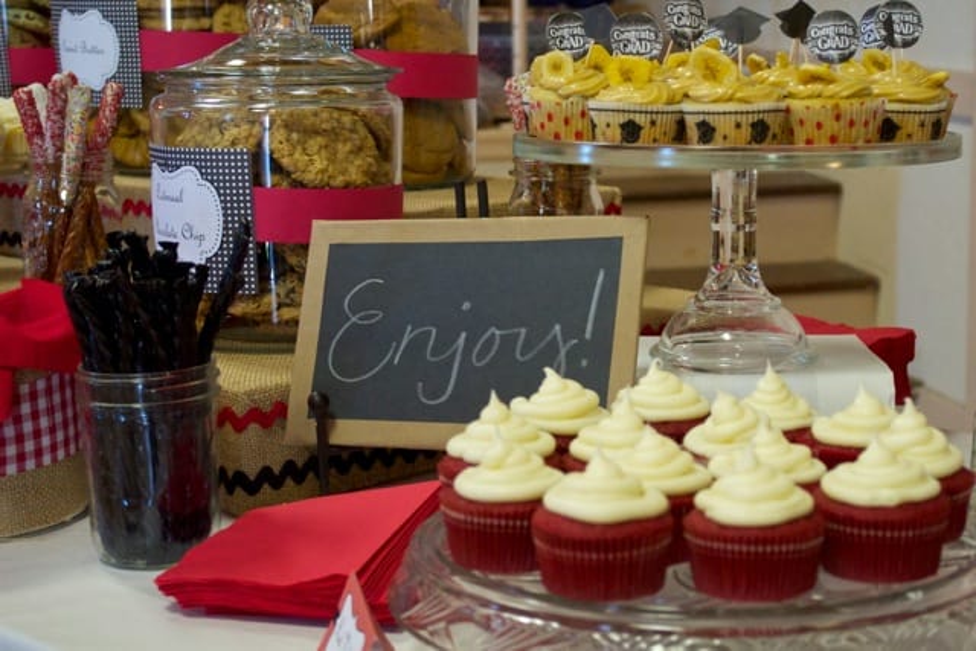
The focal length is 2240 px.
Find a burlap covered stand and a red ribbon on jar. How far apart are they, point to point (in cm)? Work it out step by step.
Burlap covered stand: pixel (266, 435), depth ≈ 142.2 cm
Red ribbon on jar: pixel (319, 205), depth ≈ 148.4 cm
Offset across the image ≈ 15.3 cm
Depth offset = 148.4 − 142.2 = 6.2 cm
Distance = √(offset across the image² + depth offset²) = √(15.3² + 6.2²) = 16.5 cm
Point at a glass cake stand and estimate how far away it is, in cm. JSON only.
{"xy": [734, 264], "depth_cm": 150.5}
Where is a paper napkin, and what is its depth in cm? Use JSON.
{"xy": [302, 554], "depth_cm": 128.0}
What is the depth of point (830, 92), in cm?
146.1
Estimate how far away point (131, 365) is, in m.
1.311
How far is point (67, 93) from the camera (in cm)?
149.6
